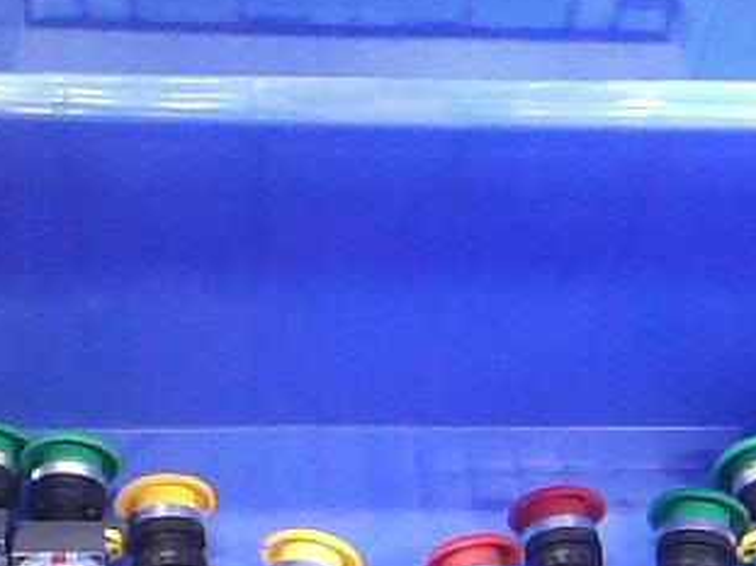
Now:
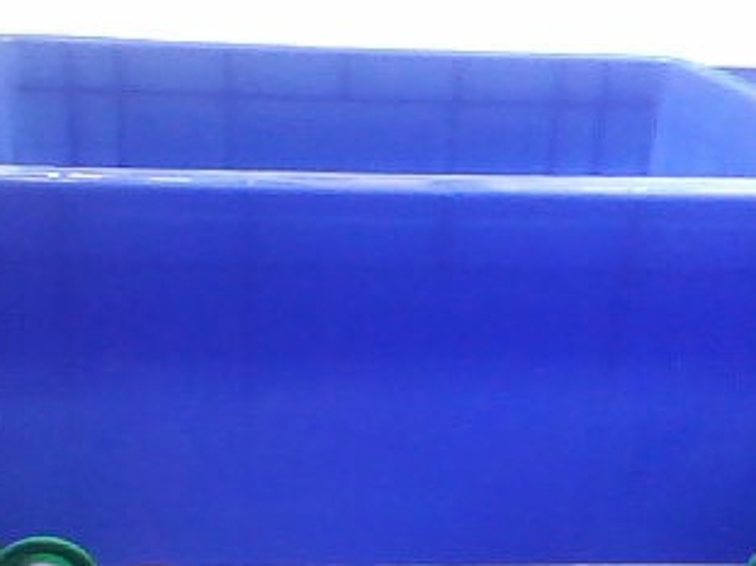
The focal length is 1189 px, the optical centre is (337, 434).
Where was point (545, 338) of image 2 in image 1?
[554, 251]
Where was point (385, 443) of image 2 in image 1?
[389, 334]
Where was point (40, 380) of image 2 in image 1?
[54, 284]
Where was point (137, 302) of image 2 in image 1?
[146, 220]
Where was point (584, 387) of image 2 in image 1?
[588, 291]
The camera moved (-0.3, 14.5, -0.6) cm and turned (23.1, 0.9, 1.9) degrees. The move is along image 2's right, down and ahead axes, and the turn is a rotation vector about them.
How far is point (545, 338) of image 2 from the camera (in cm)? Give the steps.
Match in image 1: (554, 251)
Lens distortion: small
Corrected for the turn = (554, 251) rotated by (-23.1, -0.9, -1.9) degrees = (540, 731)
Disparity in y = 731 − 338 = 393 px
Pixels from centre = 731 − 434 = 297 px
Depth = (focal length × move down − pixels from centre × move ahead) / disparity = (1189 × 14.5 − 297 × (-0.6)) / 393 = (17240.5 − (-178.2)) / 393 = 17418.7 / 393 = 44.3 cm
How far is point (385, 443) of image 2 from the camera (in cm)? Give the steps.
Match in image 1: (389, 334)
Lens distortion: small
Corrected for the turn = (389, 334) rotated by (-23.1, -0.9, -1.9) degrees = (377, 825)
Disparity in y = 825 − 443 = 382 px
Pixels from centre = 825 − 434 = 391 px
Depth = (focal length × move down − pixels from centre × move ahead) / disparity = (1189 × 14.5 − 391 × (-0.6)) / 382 = (17240.5 − (-234.6)) / 382 = 17475.1 / 382 = 45.7 cm
